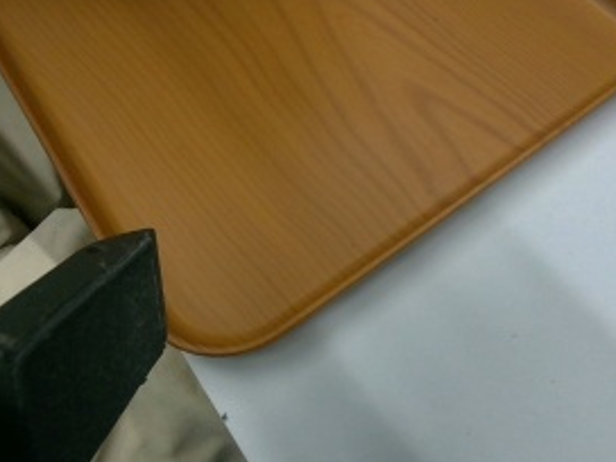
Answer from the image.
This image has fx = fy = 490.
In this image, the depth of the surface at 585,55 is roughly 21.9 centimetres.
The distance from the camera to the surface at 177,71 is 23.0 centimetres.
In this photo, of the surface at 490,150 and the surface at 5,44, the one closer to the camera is the surface at 490,150.
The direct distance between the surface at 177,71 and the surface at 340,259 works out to 11.9 centimetres.
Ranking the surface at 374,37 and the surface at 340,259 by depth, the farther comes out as the surface at 374,37.
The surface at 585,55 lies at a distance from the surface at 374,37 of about 10.1 centimetres.
